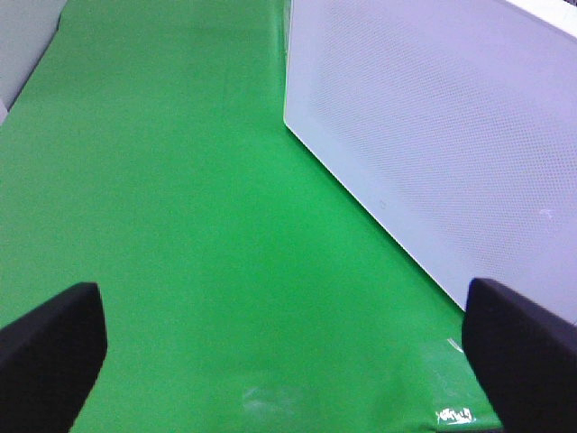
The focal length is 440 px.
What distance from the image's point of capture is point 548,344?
0.088 meters

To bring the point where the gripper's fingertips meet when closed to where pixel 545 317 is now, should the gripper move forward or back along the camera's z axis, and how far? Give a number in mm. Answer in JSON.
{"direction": "back", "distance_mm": 25}

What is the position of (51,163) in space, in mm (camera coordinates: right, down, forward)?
(-256, -36, 489)

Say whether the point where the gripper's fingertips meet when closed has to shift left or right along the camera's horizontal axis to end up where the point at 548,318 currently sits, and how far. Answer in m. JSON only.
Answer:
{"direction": "right", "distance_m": 0.056}

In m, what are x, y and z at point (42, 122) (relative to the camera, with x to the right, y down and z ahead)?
(-0.288, -0.088, 0.530)

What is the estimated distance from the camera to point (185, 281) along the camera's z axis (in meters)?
0.404

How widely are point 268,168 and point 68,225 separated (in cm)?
21.0

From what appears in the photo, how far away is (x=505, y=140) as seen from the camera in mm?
288

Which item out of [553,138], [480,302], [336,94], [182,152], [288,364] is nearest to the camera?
[480,302]

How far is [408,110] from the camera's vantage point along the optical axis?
351 millimetres

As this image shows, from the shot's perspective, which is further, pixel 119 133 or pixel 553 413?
pixel 119 133

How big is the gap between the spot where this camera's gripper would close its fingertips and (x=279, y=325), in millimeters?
273

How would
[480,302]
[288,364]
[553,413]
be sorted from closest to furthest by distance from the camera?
[553,413], [480,302], [288,364]

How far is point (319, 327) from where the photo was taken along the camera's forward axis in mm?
383

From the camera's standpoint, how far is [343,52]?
0.390 meters

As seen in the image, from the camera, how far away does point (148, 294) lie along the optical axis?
0.395 metres

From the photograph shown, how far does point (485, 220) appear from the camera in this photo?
0.330 m

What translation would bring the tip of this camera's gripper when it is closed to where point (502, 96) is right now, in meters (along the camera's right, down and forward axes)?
(0.133, -0.094, 0.156)

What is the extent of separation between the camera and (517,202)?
0.299 meters

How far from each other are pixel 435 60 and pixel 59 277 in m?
0.360

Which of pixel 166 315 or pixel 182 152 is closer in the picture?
pixel 166 315

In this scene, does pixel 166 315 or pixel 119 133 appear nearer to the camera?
pixel 166 315

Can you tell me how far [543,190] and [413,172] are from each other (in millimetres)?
111

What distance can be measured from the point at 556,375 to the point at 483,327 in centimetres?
2.6

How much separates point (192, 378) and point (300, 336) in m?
0.093

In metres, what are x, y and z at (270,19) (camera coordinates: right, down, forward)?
(-0.025, -0.279, 0.704)
